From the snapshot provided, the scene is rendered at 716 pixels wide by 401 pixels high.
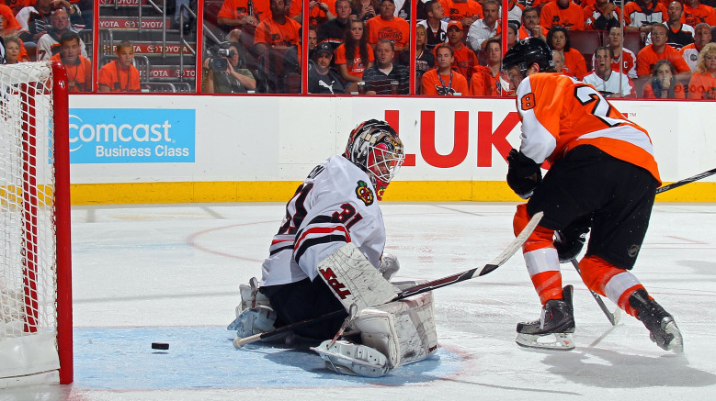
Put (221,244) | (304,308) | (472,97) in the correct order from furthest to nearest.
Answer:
(472,97) > (221,244) > (304,308)

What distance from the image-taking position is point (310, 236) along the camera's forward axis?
199 inches

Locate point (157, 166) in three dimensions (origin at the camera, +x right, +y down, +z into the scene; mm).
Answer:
(-1807, -307, 15639)

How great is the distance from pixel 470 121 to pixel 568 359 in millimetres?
11680

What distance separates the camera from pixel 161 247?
10585mm

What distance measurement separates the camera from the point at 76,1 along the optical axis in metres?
15.5

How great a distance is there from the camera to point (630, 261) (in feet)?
18.6

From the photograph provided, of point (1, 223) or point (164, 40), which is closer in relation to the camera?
point (1, 223)

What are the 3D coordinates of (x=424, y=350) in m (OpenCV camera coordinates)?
(0.20, 0.46, 5.29)

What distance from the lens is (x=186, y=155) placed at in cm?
1583

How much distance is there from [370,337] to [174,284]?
3.29m

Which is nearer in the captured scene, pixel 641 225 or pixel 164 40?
pixel 641 225

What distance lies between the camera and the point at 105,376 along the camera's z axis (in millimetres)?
4828

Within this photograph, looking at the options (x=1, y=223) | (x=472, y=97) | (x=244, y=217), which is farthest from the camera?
(x=472, y=97)

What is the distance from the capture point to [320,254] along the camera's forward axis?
500 centimetres

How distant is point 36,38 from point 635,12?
661 cm

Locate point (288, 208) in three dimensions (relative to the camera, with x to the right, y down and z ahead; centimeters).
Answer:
(-22, 3, 550)

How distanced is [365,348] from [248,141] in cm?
1148

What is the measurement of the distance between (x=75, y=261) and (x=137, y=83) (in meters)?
6.33

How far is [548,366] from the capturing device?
529cm

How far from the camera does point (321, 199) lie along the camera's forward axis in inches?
202

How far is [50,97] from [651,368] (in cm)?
199

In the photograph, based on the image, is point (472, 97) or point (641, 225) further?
point (472, 97)
